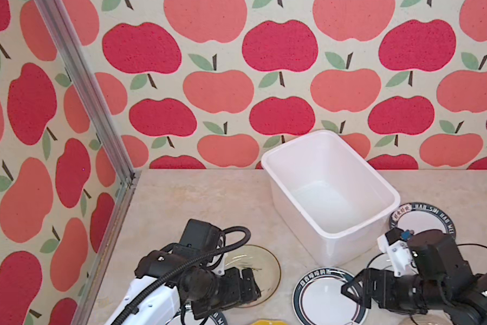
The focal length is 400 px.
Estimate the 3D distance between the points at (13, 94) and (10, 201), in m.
0.206
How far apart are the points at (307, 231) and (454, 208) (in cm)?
50.3
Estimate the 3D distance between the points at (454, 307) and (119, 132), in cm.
101.5
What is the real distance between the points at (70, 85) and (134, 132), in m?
0.208
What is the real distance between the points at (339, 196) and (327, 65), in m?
0.361
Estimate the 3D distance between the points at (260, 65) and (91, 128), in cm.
49.4
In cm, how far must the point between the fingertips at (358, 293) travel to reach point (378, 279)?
9.6
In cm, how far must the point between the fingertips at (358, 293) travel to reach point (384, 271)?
11.4
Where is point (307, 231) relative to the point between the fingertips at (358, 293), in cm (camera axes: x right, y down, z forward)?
-9.3, -11.2, 13.2
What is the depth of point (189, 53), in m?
0.983
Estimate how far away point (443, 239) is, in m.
0.581
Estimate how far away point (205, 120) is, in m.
1.129
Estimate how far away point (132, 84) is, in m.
1.038
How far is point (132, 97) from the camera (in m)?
1.067
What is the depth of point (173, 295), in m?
0.541
